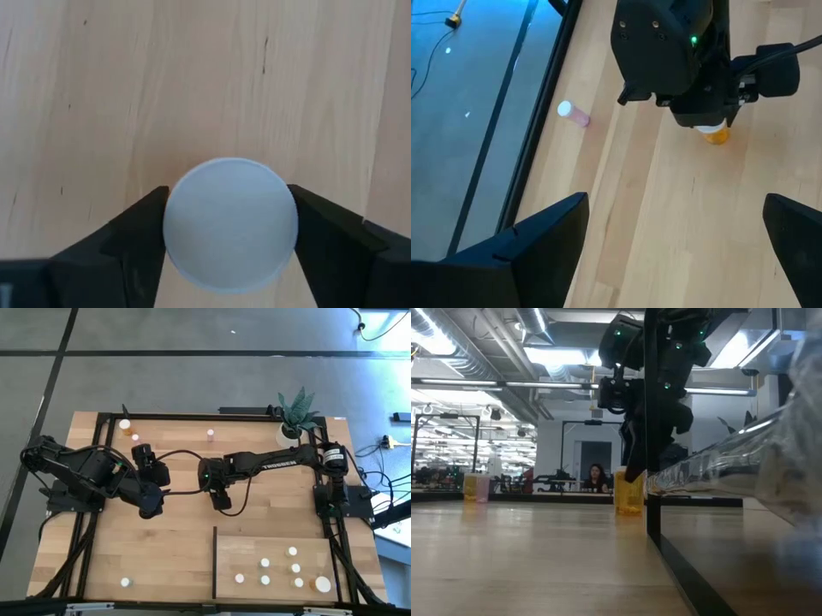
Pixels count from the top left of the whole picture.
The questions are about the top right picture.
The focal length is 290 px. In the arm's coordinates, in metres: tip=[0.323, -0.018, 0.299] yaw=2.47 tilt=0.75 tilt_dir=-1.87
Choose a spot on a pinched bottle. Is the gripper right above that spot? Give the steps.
Pinched bottle: at (714, 133)
Spot straight below the gripper: (730, 247)
Error right in the image ≈ -0.003 m
Error up in the image ≈ 0.146 m
Image right, in the arm's axes = (cos(yaw), sin(yaw)) = (cos(2.47), sin(2.47)) = (-0.783, 0.622)
Image up, in the arm's axes = (-sin(yaw), cos(yaw)) = (-0.622, -0.783)
Move = error right · image right + error up · image up = -0.003 · (-0.783, 0.622) + 0.146 · (-0.622, -0.783) = (-0.088, -0.116) m
New position = tip + move = (0.323, -0.018) + (-0.088, -0.116) = (0.235, -0.134) m
Distance to move = √((-0.088)² + (-0.116)²) = 0.146 m
Lined up (within 0.02 m)? 0.146 ≥ 0.02, so no
